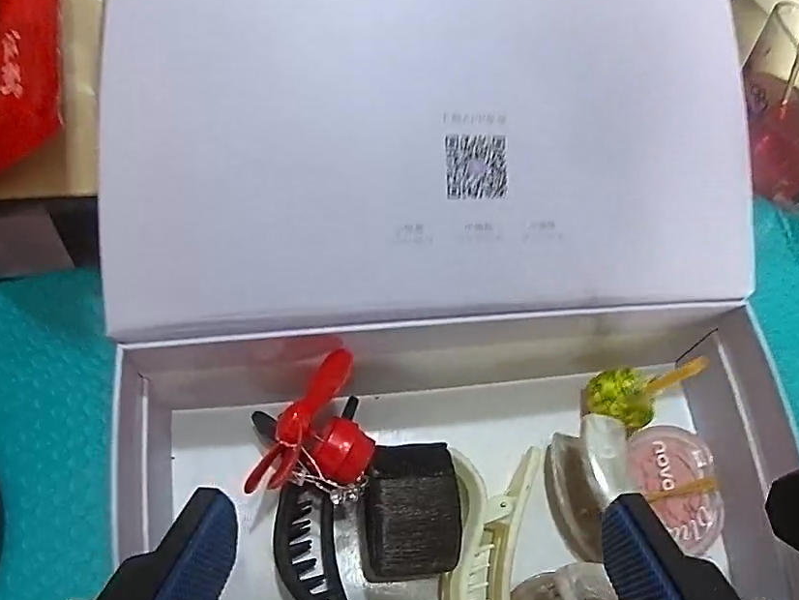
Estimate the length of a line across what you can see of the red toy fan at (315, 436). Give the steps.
True span: about 2.9 cm
Endpoints: (283, 410), (362, 473)
Span in pixels = sqrt((362 - 283)^2 + (473 - 410)^2) = 101 px
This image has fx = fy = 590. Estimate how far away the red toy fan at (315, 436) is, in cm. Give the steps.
Distance from the camera = focal length * true span / span in pixels = 590 * 2.9 / 101 = 16.9 cm
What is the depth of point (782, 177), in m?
0.277
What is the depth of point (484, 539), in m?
0.188
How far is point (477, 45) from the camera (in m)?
0.165
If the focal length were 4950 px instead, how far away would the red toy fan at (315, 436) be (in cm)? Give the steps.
Distance from the camera = focal length * true span / span in pixels = 4950 * 2.9 / 101 = 142.1 cm
